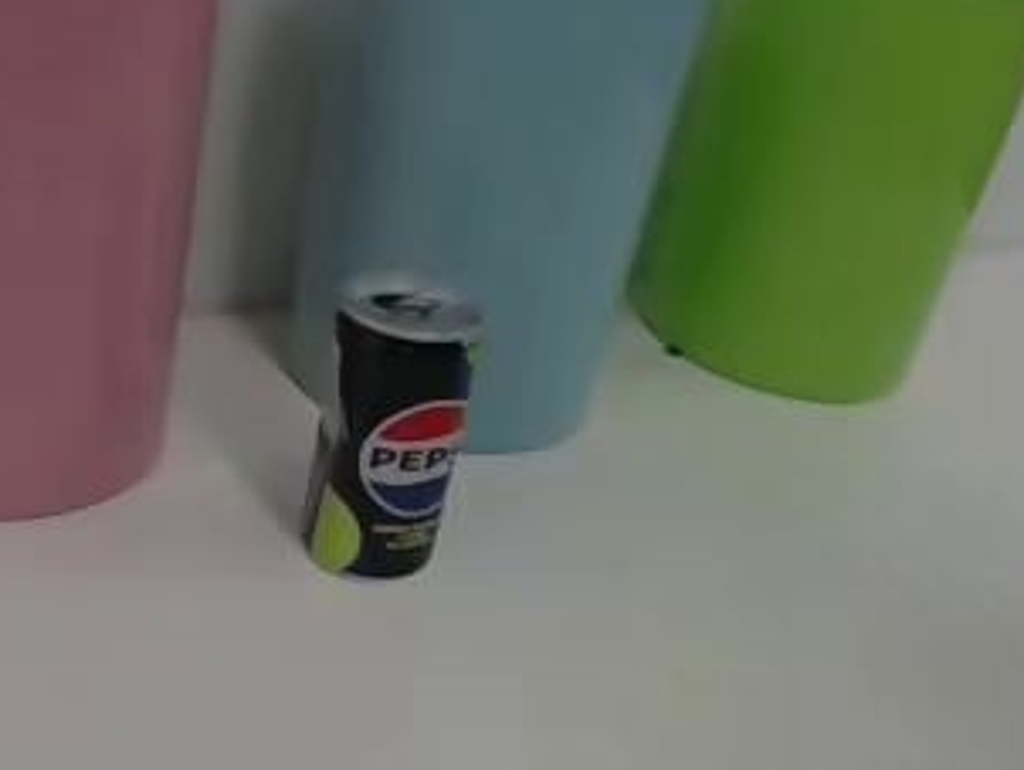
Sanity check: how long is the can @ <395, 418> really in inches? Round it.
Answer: close to 4 in
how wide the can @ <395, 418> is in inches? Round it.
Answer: Approximately 2 in.
